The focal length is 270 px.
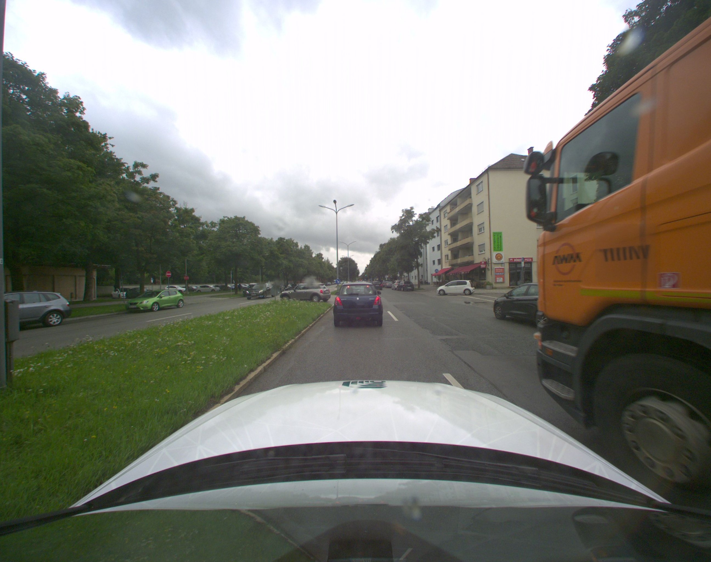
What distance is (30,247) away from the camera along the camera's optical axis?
13540 millimetres

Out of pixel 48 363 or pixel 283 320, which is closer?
pixel 48 363

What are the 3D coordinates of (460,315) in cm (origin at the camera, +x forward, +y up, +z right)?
(1149, -153, 433)

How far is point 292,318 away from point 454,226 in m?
41.1

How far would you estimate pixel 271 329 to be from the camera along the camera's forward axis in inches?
251

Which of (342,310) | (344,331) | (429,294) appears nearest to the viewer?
(344,331)

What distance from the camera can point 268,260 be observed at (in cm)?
4460

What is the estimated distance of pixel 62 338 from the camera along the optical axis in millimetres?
8647

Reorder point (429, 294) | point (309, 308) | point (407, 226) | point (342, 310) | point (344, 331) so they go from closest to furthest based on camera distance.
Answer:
point (344, 331), point (342, 310), point (309, 308), point (429, 294), point (407, 226)

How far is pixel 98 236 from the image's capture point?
1615 cm

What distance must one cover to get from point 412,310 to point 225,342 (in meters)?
10.0

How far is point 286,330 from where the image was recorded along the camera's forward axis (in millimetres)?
6831

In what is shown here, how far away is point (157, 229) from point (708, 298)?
27.8 meters

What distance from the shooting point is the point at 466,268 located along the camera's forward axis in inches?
1489

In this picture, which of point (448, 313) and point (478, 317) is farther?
point (448, 313)

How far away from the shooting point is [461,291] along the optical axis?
25693 mm

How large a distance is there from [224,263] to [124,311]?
18.8 metres

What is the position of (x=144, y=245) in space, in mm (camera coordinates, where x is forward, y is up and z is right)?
(23274, 2939, -18845)

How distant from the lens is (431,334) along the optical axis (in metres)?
7.38

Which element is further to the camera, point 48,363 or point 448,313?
point 448,313

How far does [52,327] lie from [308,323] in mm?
12402

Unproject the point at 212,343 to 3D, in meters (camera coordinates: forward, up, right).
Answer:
(5.58, -1.34, -3.10)

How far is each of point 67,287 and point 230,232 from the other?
677 inches
